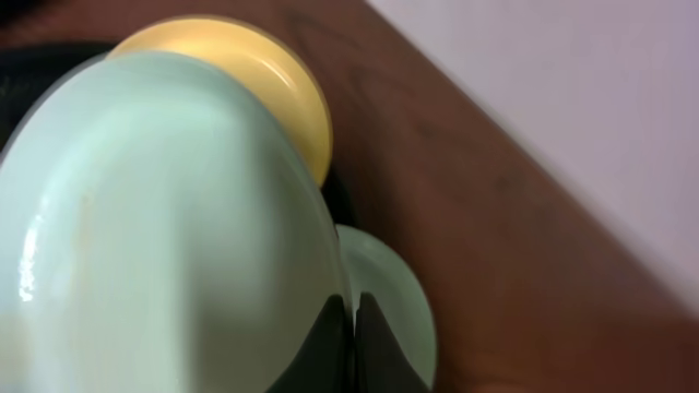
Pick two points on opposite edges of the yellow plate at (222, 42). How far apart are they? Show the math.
Real span ≈ 15.9 cm
Opposite edges: (153, 25), (331, 132)
Span in pixels = √((331 - 153)² + (132 - 25)²) = 208 px
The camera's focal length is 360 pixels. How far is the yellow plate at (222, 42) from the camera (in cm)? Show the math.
Distance = focal length · real span / span in pixels = 360 · 15.9 / 208 = 27.5 cm
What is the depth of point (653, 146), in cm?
43.1
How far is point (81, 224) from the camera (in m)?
0.14
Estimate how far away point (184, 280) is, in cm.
12.5
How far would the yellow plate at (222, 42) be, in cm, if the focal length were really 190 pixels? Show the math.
Distance = focal length · real span / span in pixels = 190 · 15.9 / 208 = 14.5 cm
